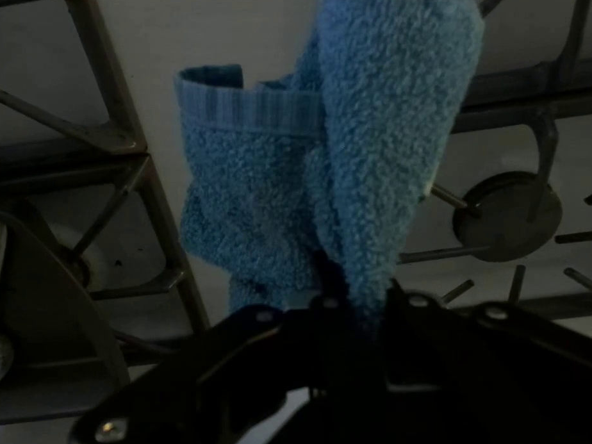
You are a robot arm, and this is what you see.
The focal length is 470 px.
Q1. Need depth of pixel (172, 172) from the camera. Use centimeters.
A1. Around 35.4 centimeters

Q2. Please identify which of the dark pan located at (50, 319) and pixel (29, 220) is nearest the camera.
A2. Pixel (29, 220)

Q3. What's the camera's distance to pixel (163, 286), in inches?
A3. Around 15.6 inches

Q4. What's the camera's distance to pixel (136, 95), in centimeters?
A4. Around 31.6 centimeters

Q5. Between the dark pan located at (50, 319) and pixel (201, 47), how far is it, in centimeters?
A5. Around 26.5 centimeters

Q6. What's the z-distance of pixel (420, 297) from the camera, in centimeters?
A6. Around 13.2 centimeters

